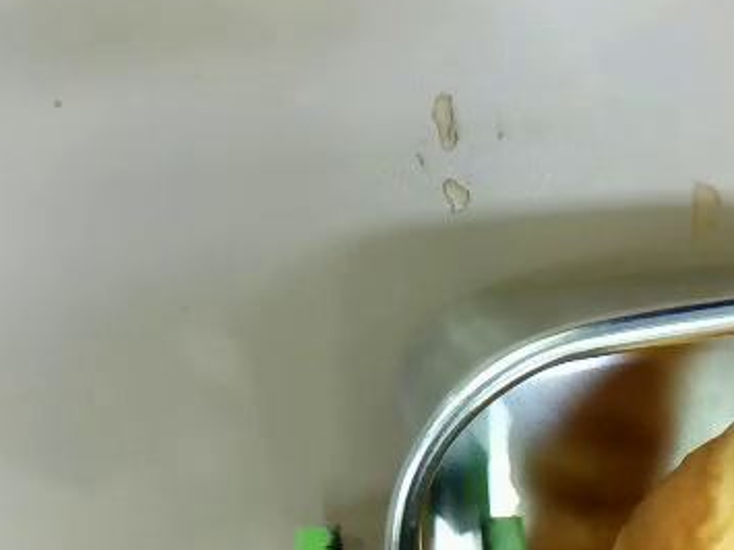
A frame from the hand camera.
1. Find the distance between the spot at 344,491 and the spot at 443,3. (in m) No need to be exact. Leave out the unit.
0.10
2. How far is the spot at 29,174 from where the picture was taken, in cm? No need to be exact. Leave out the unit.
13
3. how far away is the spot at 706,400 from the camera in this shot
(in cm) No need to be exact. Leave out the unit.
15
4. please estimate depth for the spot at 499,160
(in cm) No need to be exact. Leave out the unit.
14
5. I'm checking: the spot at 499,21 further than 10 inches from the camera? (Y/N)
N.
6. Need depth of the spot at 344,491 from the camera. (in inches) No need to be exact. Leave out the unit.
6
